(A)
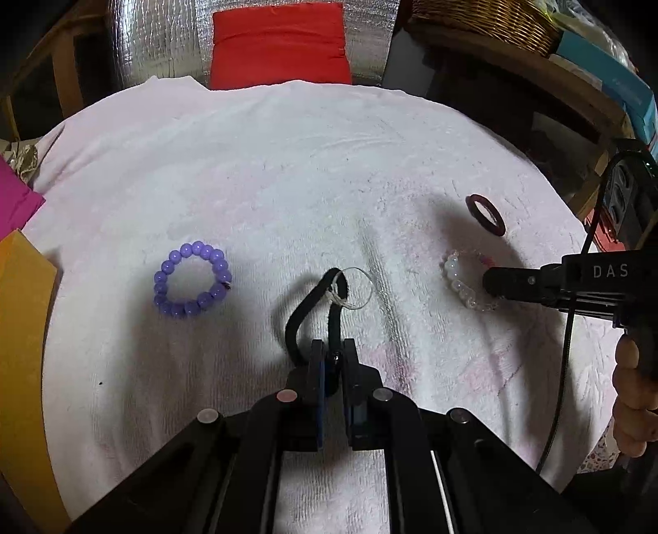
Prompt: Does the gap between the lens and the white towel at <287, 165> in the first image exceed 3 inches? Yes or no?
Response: Yes

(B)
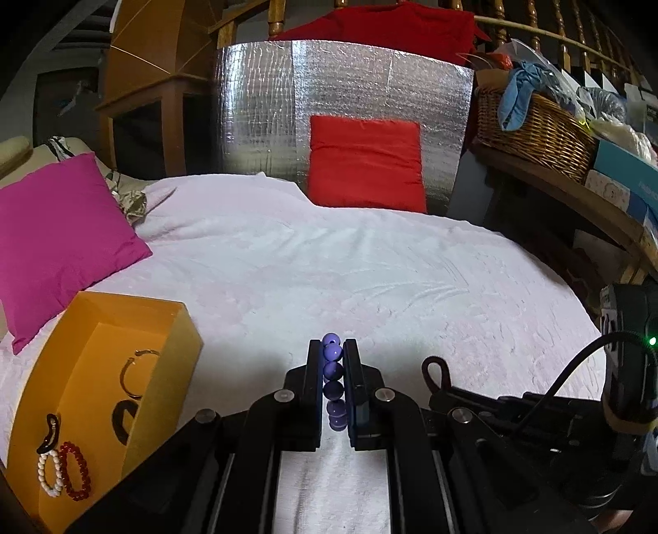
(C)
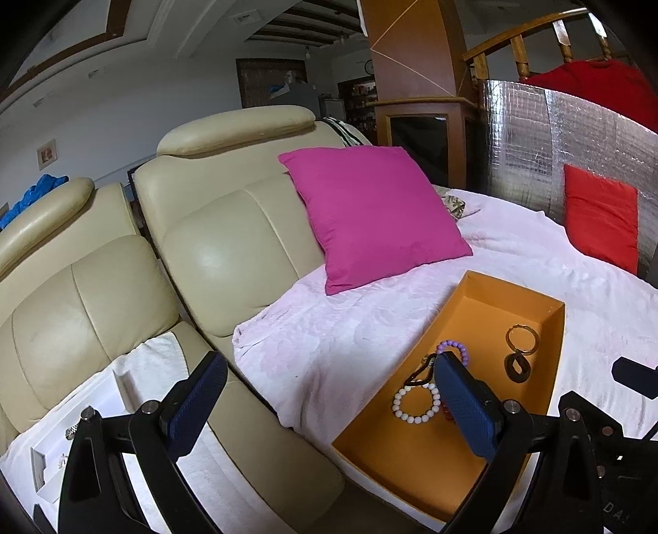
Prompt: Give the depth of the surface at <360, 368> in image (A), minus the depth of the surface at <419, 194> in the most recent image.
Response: -18.6 inches

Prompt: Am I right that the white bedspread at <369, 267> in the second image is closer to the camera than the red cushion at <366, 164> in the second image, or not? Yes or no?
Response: Yes

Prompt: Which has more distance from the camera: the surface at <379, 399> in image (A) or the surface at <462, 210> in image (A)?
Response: The surface at <462, 210> in image (A)

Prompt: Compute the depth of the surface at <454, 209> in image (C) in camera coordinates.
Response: 24.8 inches

